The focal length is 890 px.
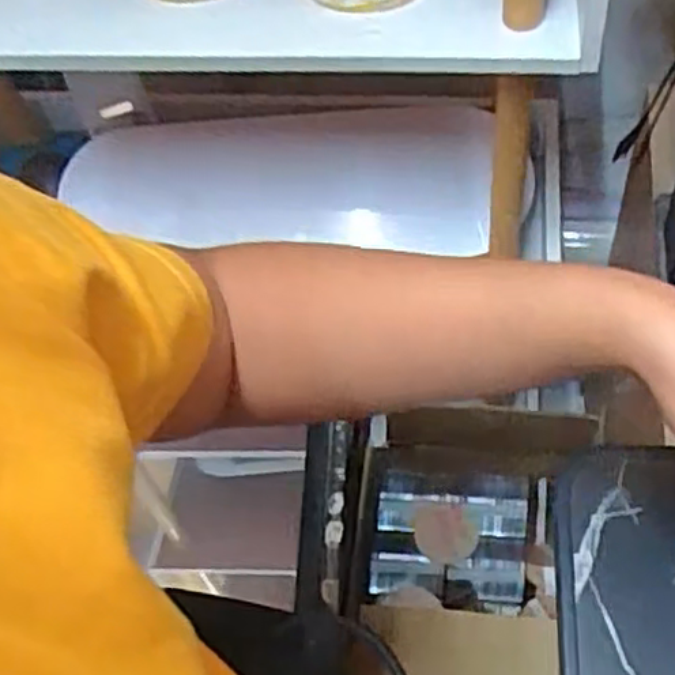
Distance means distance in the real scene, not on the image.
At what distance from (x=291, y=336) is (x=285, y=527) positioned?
2.521 feet

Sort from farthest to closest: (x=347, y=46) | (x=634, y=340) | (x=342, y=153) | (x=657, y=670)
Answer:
1. (x=342, y=153)
2. (x=347, y=46)
3. (x=657, y=670)
4. (x=634, y=340)

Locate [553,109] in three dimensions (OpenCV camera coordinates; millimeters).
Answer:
(217, -226, 880)

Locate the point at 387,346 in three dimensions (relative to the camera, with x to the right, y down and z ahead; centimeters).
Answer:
(2.3, 0.4, 38.8)

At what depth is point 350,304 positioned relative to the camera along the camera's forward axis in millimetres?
387

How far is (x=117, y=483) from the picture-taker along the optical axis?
9.88 inches

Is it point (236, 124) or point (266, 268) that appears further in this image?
point (236, 124)

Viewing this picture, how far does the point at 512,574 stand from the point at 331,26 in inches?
24.95

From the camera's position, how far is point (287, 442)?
3.438 feet

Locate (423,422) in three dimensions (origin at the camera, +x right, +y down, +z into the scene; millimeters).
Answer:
(97, 93, 966)

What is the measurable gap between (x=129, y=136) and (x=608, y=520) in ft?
2.12

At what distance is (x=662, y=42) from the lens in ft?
2.97

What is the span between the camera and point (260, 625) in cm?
52.6

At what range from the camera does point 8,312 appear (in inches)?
9.41

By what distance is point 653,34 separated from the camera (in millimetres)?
899

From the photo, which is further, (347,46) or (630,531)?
(347,46)

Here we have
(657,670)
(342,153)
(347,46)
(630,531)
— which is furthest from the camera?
(342,153)

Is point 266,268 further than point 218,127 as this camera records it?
No

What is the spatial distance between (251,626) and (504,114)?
0.58 m

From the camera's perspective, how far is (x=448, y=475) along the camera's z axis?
105.8 centimetres

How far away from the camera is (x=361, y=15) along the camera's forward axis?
0.63 meters

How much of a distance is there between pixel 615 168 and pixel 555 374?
75.6 cm

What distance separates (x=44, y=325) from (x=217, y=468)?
0.89m
